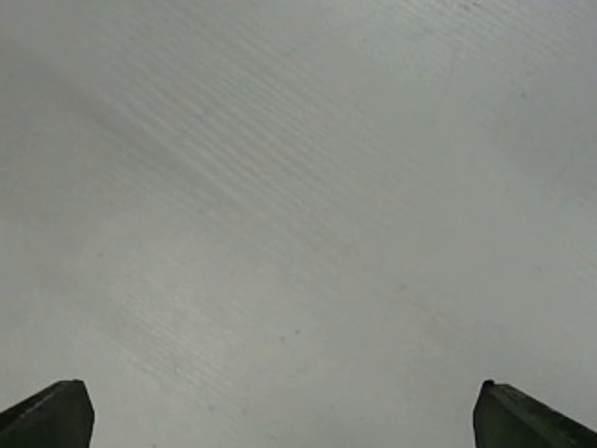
Q1. is the spot at pixel (297, 190) nearer to camera compared to the spot at pixel (514, 399)
Reply YES or NO.
A1. NO

Q2. is the spot at pixel (15, 365) nearer to camera compared to the spot at pixel (492, 410)
Reply YES or NO.
A2. NO

Q3. I need to know if the spot at pixel (519, 315) is closer than 20 cm to the camera. Reply YES or NO.
A3. NO

Q4. How far does the spot at pixel (244, 126) lie from the point of view of this shot, in cm?
A4. About 33.2 cm

Q5. What's the distance to the spot at pixel (273, 252) from the camera position, in cm?
A5. About 33.5 cm

Q6. Straight-line distance, the spot at pixel (244, 126) to the spot at pixel (492, 410), in cm?
A6. About 22.3 cm

Q7. Estimate how far the spot at pixel (519, 315) lies from the spot at pixel (273, 252) in the physical scene. Measure in cm.
A7. About 11.4 cm

